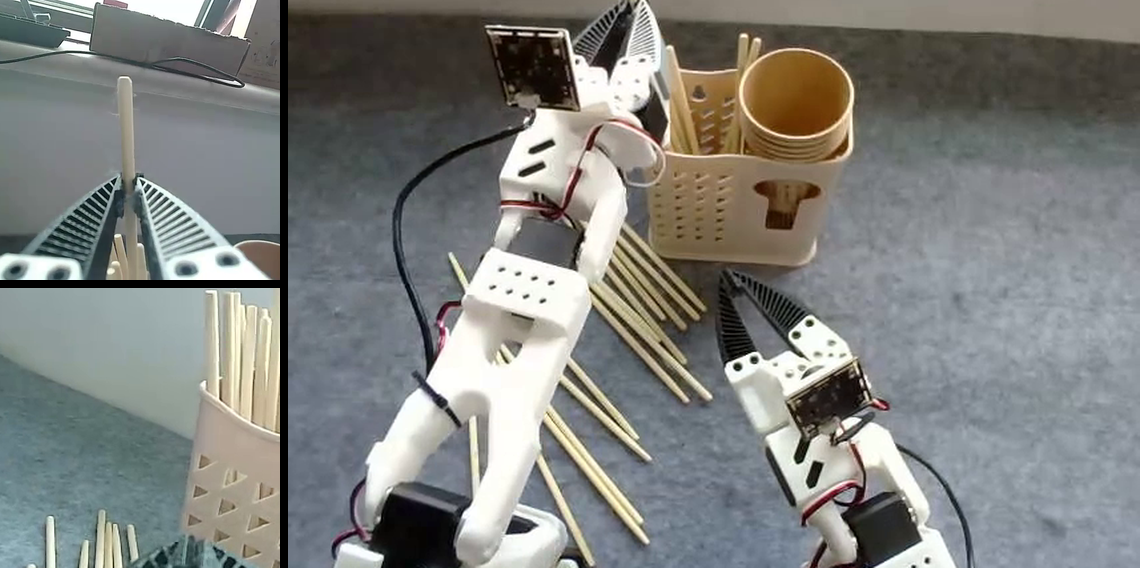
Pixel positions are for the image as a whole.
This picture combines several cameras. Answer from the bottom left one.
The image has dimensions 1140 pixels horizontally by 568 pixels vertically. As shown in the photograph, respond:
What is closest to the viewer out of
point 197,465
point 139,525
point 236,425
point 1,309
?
point 236,425

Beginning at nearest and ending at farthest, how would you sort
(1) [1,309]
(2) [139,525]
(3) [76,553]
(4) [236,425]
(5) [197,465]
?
(4) [236,425], (5) [197,465], (3) [76,553], (2) [139,525], (1) [1,309]

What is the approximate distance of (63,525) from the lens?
0.381 meters

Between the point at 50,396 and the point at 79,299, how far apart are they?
0.381 feet

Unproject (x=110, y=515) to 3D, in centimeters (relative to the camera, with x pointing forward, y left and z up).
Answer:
(40.0, 2.3, -6.8)

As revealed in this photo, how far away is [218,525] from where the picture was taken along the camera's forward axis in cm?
22.4

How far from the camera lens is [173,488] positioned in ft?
1.476

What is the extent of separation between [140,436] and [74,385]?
14.5 cm

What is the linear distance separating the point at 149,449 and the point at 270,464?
1.061 feet

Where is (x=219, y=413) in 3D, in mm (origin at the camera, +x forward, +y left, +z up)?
(208, -32, 6)

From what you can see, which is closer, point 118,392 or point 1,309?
point 118,392

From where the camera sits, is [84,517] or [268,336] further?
[84,517]

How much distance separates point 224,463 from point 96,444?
0.306 meters

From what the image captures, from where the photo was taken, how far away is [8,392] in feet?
1.952

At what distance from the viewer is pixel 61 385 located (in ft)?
2.094

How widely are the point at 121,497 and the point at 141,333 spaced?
214 millimetres

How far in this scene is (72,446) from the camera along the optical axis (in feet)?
1.638

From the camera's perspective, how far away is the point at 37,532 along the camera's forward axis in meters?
0.370

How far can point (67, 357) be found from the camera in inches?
25.30

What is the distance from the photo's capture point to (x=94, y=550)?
0.358 meters

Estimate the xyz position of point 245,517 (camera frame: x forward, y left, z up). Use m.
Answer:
(0.213, -0.045, -0.038)

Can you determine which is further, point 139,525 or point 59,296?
point 59,296

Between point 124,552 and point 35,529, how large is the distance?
6.5 centimetres
